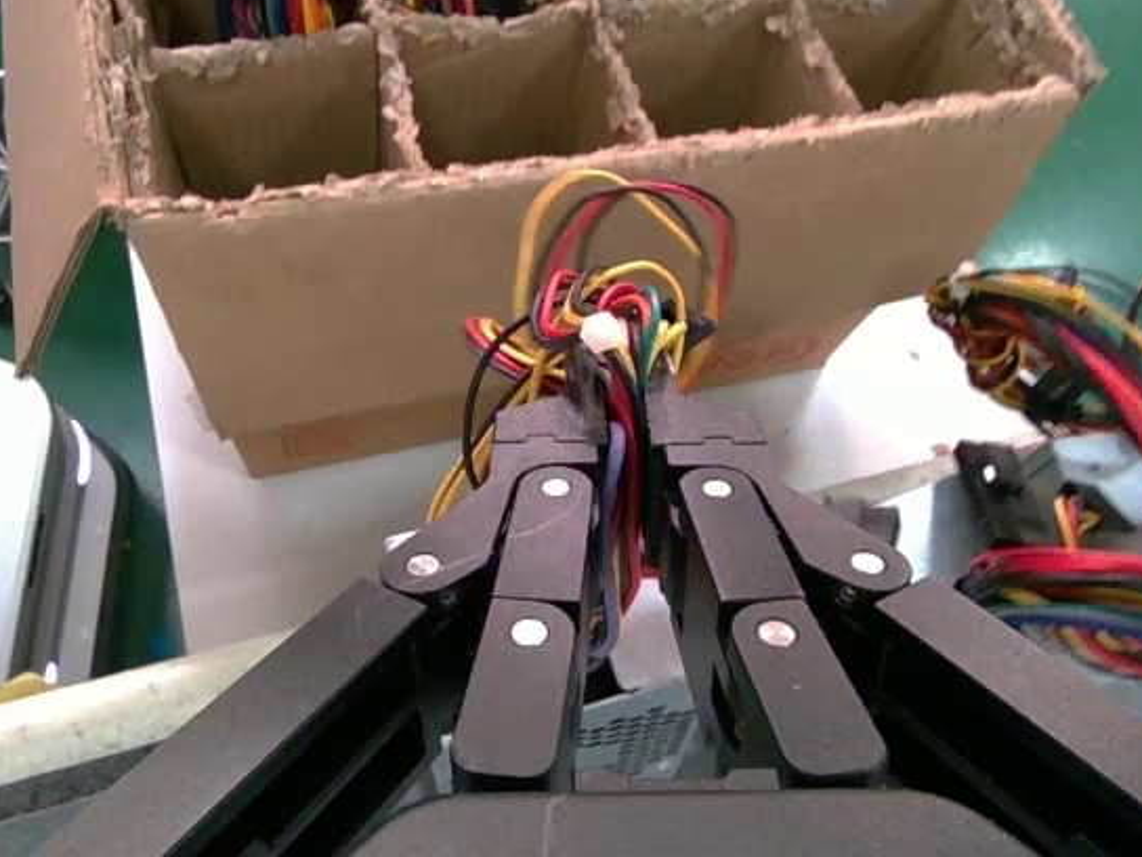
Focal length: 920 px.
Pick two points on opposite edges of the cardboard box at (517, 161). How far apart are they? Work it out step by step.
True span ≈ 44.4 cm
Edge pixels: (11, 161), (1038, 161)
Span in pixels = 1038 − 11 = 1027 px
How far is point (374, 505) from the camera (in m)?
0.552
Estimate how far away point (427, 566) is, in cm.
10.3
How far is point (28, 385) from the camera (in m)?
0.997
